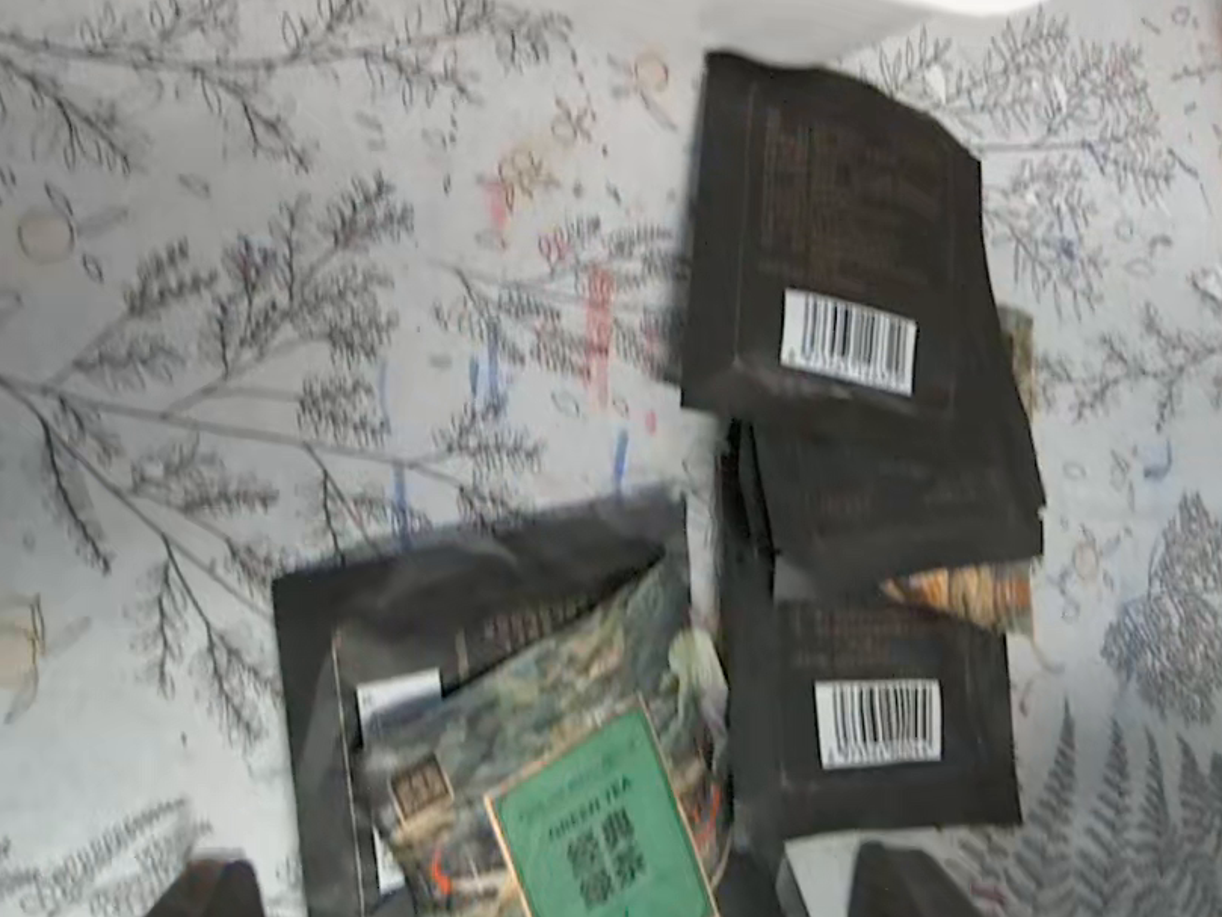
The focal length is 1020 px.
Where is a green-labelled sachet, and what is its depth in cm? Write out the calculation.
Position in the image: (604, 866)
Endpoints: (522, 900), (691, 838)
Apparent size = √((691 − 522)² + (900 − 838)²) = 180 px
Actual size ≈ 3.8 cm
Depth = focal length × actual size / apparent size = 1020 × 3.8 / 180 = 21.5 cm
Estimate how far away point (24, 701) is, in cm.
17.8
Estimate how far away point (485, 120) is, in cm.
22.5
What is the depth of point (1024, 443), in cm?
25.6
